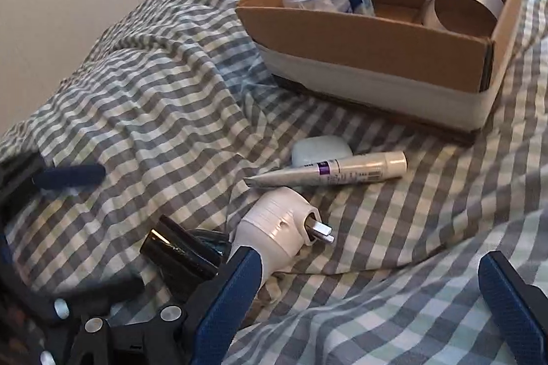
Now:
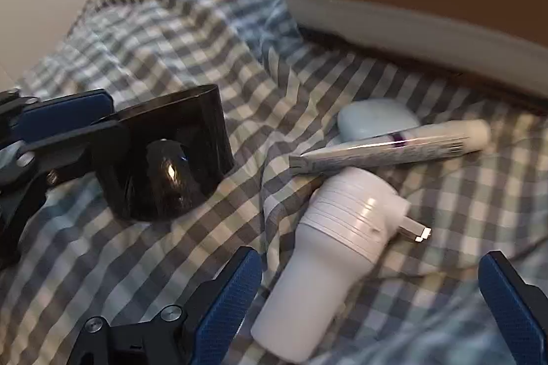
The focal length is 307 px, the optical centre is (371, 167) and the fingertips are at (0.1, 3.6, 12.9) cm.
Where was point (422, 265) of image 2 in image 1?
[338, 265]
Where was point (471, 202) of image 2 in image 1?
[382, 218]
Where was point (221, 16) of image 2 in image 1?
[211, 66]
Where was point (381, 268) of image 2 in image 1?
[308, 266]
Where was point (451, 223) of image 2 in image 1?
[363, 233]
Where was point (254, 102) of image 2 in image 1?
[231, 136]
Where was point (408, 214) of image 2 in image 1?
[324, 223]
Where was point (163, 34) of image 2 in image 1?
[166, 78]
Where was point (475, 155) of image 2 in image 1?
[395, 180]
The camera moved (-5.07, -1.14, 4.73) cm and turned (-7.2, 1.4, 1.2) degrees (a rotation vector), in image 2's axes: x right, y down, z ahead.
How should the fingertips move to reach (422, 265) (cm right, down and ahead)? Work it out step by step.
Same point in image 1: (338, 265)
Lens distortion: small
Without the rotation = (338, 265) rotated by (7.2, -1.4, -1.2) degrees = (333, 225)
Disparity in x = 333 - 422 = -89 px
Pixels from centre = 333 - 371 = -38 px
Depth = (focal length * move right - pixels from centre * move ahead) / disparity = (307 * (-5.07) - (-38) * 4.73) / (-89) = (-1556.49 - (-179.74)) / (-89) = -1376.75 / (-89) = 15.5 cm
Right of the camera: about 2.7 cm
Down from the camera: about 5.2 cm
Offset = (right, down, depth) - fingertips = (2.7, 5.2, 15.5) - (0.1, 3.6, 12.9) = (2.6, 1.6, 2.6) cm
Between the fingers? no
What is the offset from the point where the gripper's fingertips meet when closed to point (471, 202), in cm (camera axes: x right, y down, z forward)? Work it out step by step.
Same point in image 1: (382, 218)
Lens distortion: small
Without the rotation = (382, 218) rotated by (7.2, -1.4, -1.2) degrees = (375, 179)
Disparity in x = 375 - 471 = -96 px
Pixels from centre = 375 - 371 = 4 px
Depth = (focal length * move right - pixels from centre * move ahead) / disparity = (307 * (-5.07) - 4 * 4.73) / (-96) = (-1556.49 - 18.92) / (-96) = -1575.41 / (-96) = 16.4 cm
Right of the camera: about 5.6 cm
Down from the camera: about 2.0 cm
Offset = (right, down, depth) - fingertips = (5.6, 2.0, 16.4) - (0.1, 3.6, 12.9) = (5.5, -1.6, 3.5) cm
Between the fingers? no
